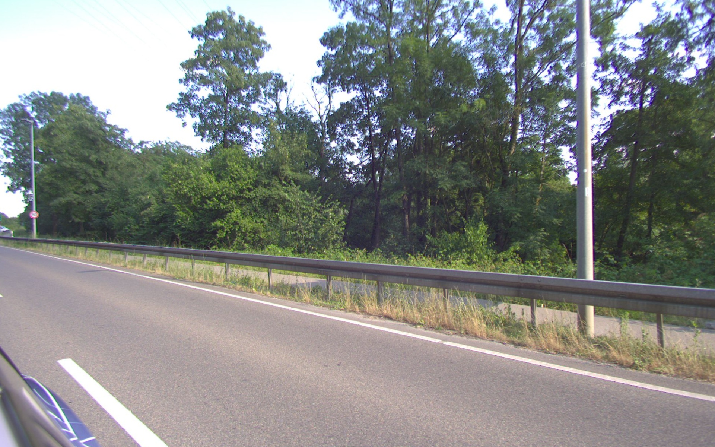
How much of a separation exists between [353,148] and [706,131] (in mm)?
18025

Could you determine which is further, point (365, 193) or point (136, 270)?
point (365, 193)

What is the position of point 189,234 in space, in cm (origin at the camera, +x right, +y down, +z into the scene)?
(-911, 70, 2081)

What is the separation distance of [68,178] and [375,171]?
29921 millimetres

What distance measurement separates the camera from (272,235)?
18.2 meters

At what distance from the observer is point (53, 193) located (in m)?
41.1

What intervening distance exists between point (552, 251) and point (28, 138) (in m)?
66.0

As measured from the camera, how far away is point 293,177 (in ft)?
62.8

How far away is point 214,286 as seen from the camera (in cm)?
956

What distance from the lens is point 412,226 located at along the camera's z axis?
2145 centimetres

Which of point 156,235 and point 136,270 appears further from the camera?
point 156,235

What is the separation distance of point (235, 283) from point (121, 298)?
8.47ft

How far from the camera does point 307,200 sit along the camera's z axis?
63.1 feet

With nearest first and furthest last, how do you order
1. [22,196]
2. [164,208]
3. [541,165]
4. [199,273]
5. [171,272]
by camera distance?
[199,273], [171,272], [541,165], [164,208], [22,196]

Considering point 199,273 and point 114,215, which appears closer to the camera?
point 199,273

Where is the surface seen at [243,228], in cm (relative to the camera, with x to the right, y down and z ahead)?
(-518, 29, 1776)

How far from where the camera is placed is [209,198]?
63.6 feet

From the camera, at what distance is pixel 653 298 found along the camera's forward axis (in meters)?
4.17

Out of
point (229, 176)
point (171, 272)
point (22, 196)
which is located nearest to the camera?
point (171, 272)

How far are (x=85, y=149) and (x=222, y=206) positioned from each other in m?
26.6

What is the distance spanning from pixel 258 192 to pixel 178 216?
4.73 metres

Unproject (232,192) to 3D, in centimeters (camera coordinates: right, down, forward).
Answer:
(-588, -143, 1825)

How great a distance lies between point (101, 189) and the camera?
36.3 metres
